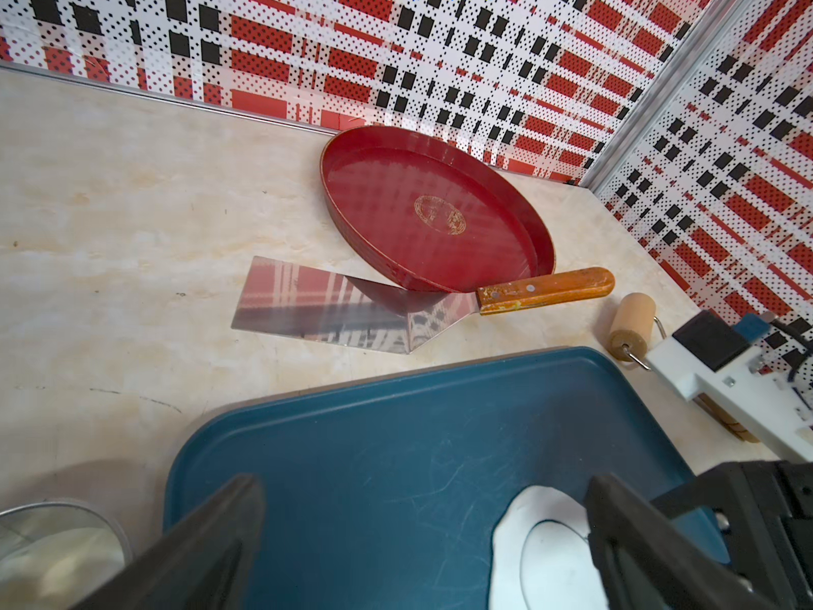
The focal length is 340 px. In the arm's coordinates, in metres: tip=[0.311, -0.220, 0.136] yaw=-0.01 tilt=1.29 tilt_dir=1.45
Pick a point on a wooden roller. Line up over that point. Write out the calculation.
Wooden roller: pixel (630, 331)
Where the gripper would land: (336, 577)
Error right in the picture ≈ 0.273 m
Error up in the picture ≈ 0.211 m
Picture right, in the arm's axes = (cos(yaw), sin(yaw)) = (cos(-0.01), sin(-0.01)) = (1.000, -0.010)
Picture up, in the arm's axes = (-sin(yaw), cos(yaw)) = (0.010, 1.000)
Move = error right × picture right + error up × picture up = 0.273 × (1.000, -0.010) + 0.211 × (0.010, 1.000) = (0.275, 0.208) m
Goal = tip + move = (0.311, -0.220) + (0.275, 0.208) = (0.586, -0.012) m
Distance to move = √(0.275² + 0.208²) = 0.345 m
Lined up to begin with (within 0.02 m)? 0.345 ≥ 0.02, so no
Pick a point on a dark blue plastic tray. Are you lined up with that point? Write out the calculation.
Dark blue plastic tray: pixel (393, 466)
Where the gripper would land: (336, 577)
Error right in the picture ≈ 0.025 m
Error up in the picture ≈ 0.053 m
Picture right, in the arm's axes = (cos(yaw), sin(yaw)) = (cos(-0.01), sin(-0.01)) = (1.000, -0.010)
Picture up, in the arm's axes = (-sin(yaw), cos(yaw)) = (0.010, 1.000)
Move = error right × picture right + error up × picture up = 0.025 × (1.000, -0.010) + 0.053 × (0.010, 1.000) = (0.026, 0.053) m
Goal = tip + move = (0.311, -0.220) + (0.026, 0.053) = (0.337, -0.167) m
Distance to move = √(0.026² + 0.053²) = 0.059 m
Lined up (within 0.02 m)? 0.059 ≥ 0.02, so no
